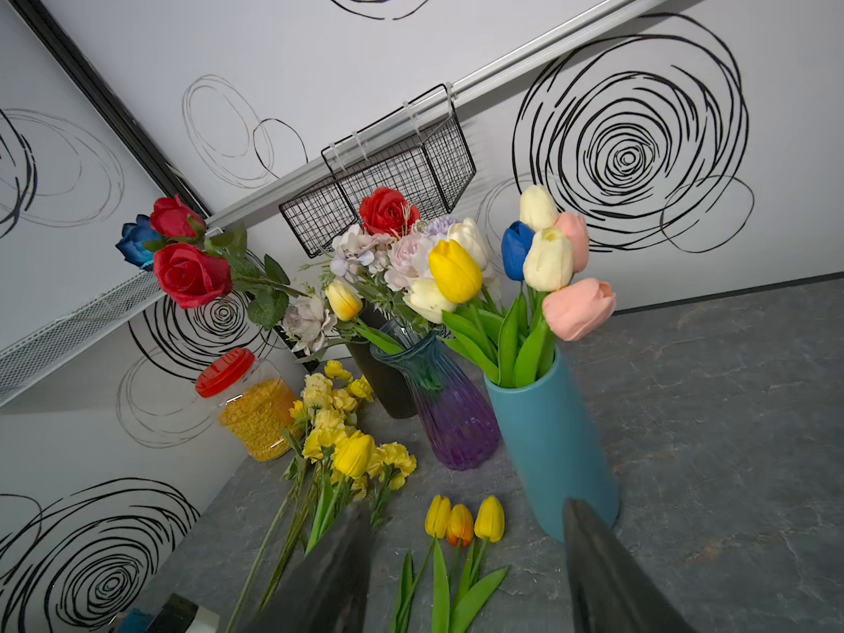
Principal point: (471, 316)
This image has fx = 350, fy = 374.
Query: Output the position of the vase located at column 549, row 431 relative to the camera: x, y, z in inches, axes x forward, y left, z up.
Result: (12.1, -2.8, -3.7)
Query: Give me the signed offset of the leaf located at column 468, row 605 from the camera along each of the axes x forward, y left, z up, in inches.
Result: (14.7, -0.1, -11.2)
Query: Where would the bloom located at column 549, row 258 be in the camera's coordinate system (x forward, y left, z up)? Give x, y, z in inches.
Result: (9.4, -2.2, 1.4)
